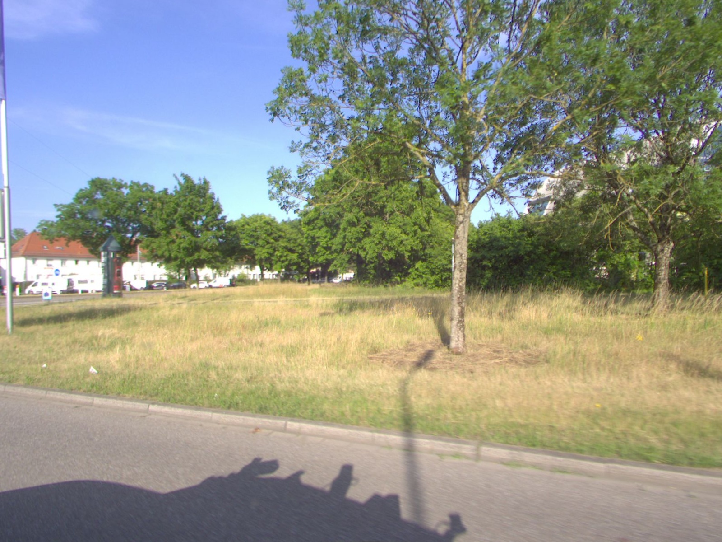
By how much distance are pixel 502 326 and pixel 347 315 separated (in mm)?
6165

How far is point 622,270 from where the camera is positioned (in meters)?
25.5

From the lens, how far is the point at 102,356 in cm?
942

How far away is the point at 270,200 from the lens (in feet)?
33.1

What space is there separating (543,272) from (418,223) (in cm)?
889

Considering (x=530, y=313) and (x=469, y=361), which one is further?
(x=530, y=313)

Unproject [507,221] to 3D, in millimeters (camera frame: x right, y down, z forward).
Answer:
(9349, -3067, 28164)

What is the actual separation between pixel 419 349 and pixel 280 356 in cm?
313

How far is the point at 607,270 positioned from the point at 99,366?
26.3 m

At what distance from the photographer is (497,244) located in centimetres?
2665

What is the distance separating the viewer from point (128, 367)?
793 cm

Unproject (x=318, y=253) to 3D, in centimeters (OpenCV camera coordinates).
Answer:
(-420, -170, 4410)

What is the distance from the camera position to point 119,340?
37.6 ft

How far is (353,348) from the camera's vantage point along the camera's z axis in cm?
946

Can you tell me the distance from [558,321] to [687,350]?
382cm

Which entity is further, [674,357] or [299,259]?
[299,259]

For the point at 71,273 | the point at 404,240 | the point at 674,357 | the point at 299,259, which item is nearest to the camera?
the point at 674,357

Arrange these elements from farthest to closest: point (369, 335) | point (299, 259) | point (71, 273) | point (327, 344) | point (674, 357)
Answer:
point (71, 273) > point (299, 259) > point (369, 335) > point (327, 344) > point (674, 357)

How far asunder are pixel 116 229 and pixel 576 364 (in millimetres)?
59095

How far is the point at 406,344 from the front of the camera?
1088 centimetres

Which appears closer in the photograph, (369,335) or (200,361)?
(200,361)

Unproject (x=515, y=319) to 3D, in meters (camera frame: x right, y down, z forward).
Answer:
(4.68, 1.40, 13.28)

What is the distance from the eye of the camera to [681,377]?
6.76 m
